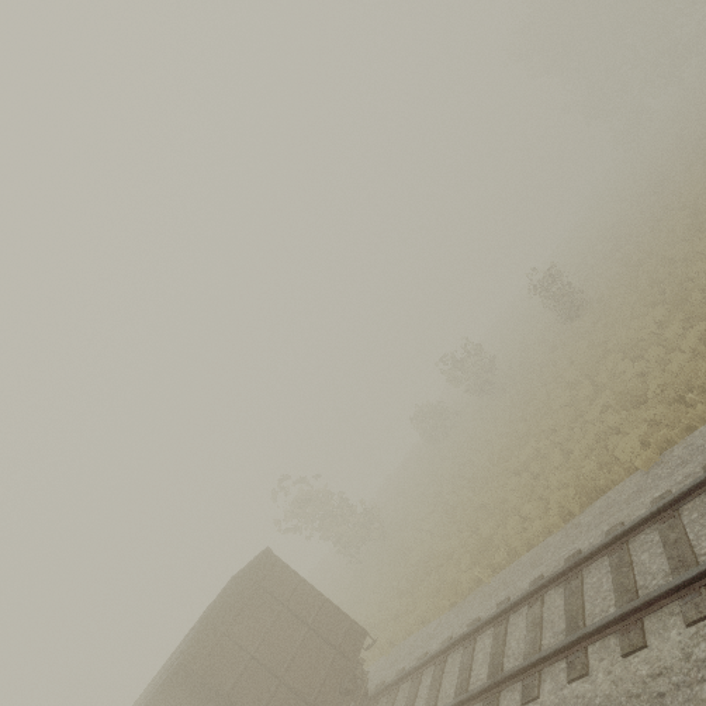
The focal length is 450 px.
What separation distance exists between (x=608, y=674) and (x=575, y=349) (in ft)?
46.7

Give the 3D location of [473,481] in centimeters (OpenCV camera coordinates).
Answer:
(495, 527, 1799)

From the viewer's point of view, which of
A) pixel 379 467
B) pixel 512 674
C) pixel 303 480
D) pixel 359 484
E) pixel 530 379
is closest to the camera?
pixel 512 674

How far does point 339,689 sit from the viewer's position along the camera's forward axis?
10815mm

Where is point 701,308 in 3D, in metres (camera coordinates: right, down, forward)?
(9.16, -1.15, 11.33)

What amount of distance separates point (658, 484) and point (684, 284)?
869cm

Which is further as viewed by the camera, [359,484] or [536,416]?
[359,484]

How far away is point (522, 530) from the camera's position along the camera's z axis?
12.2 m

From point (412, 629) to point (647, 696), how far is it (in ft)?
32.1

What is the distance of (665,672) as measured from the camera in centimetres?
537

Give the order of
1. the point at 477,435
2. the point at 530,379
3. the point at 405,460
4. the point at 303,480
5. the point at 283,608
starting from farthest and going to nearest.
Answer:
the point at 405,460 > the point at 303,480 > the point at 477,435 > the point at 530,379 > the point at 283,608

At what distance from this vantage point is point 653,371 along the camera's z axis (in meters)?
11.8

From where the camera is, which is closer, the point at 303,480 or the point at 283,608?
the point at 283,608

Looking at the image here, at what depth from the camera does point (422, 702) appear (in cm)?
975

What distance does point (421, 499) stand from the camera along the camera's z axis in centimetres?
2416

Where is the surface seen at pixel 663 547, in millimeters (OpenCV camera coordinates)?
(4784, 3005, 6611)

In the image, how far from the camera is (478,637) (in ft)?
31.2

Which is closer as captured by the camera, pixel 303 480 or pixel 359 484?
pixel 303 480

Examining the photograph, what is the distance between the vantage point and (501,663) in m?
8.17
